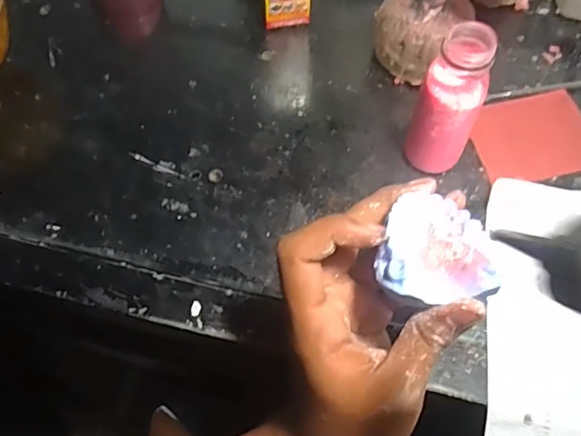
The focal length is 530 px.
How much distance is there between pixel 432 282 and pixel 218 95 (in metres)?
0.252

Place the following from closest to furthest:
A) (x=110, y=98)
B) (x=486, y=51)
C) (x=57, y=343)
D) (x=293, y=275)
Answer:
(x=293, y=275) → (x=486, y=51) → (x=110, y=98) → (x=57, y=343)

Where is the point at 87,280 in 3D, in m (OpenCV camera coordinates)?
(-0.137, 0.043, 0.357)

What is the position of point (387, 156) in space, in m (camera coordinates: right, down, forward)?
(0.073, -0.046, 0.408)

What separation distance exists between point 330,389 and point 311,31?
33.0 centimetres

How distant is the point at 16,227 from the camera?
376 mm

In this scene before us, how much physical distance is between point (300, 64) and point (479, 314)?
283 millimetres

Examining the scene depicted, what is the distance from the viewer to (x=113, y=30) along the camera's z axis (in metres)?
0.474

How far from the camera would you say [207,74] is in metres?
0.446

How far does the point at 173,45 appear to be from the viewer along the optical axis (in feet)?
1.522

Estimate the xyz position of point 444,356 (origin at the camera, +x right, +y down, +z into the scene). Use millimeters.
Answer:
(97, 88, 333)

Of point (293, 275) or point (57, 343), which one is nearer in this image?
point (293, 275)

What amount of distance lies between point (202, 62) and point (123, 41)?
0.246 ft

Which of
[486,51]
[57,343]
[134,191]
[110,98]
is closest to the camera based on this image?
[486,51]

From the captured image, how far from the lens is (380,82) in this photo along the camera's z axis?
0.447m

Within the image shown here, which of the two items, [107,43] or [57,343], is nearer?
[107,43]

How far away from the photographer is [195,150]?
411 millimetres

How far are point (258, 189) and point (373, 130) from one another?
105 millimetres

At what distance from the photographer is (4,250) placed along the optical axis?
367 mm

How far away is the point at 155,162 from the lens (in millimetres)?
403

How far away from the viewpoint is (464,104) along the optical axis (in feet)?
1.114

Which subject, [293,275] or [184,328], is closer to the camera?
[293,275]

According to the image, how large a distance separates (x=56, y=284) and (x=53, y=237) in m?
0.036
